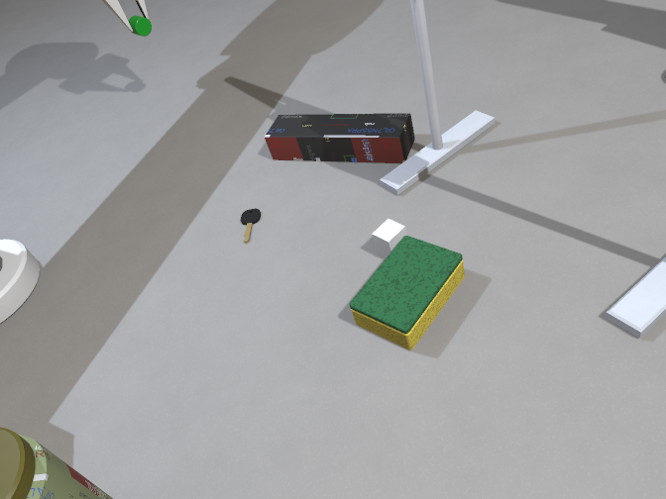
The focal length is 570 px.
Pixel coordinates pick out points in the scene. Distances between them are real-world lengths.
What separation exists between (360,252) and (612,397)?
0.272 m

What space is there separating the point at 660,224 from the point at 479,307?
0.187m

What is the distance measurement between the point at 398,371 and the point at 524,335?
0.112m

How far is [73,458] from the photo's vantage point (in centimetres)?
51.9

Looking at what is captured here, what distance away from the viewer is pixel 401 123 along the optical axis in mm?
686

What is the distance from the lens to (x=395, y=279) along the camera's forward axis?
0.532 meters

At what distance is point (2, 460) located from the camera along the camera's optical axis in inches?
13.78

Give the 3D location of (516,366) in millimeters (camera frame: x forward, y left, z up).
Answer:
(479, -152, -97)

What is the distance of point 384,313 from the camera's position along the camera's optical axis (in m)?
0.508

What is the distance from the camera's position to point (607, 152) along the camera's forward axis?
62.5cm

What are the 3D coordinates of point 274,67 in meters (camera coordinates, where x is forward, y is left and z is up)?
(0.957, 0.099, 0.306)

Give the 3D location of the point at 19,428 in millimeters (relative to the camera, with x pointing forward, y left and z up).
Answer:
(559, 315, -180)

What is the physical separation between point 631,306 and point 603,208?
0.130 meters

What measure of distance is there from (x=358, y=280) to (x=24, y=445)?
1.091 feet

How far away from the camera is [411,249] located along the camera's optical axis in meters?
0.553

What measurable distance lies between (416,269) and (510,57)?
1.382ft

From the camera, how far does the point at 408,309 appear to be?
1.657 feet

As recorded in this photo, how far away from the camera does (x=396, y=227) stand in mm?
578
